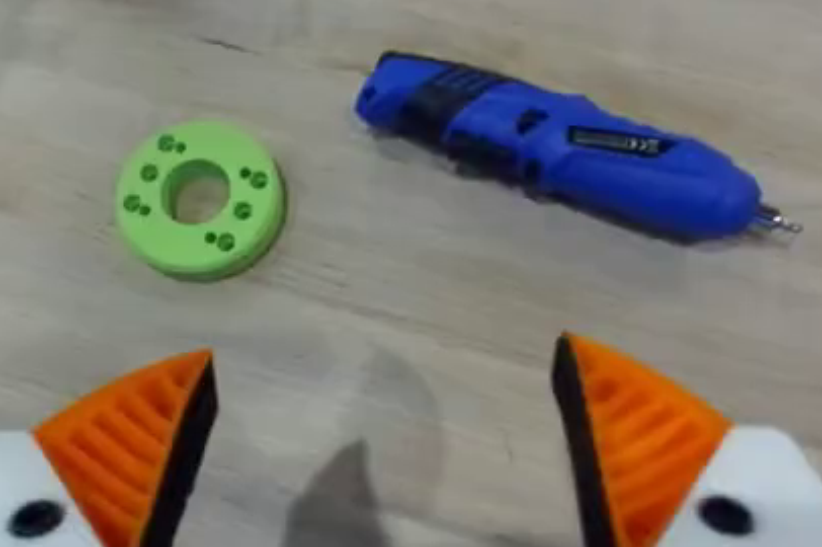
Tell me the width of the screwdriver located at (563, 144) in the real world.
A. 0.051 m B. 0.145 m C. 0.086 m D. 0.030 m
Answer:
A. 0.051 m
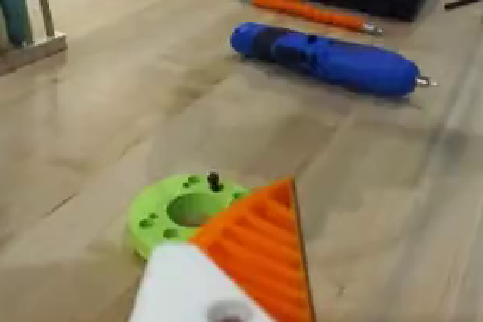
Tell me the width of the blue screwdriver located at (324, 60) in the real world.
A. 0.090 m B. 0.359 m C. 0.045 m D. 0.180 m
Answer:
C. 0.045 m
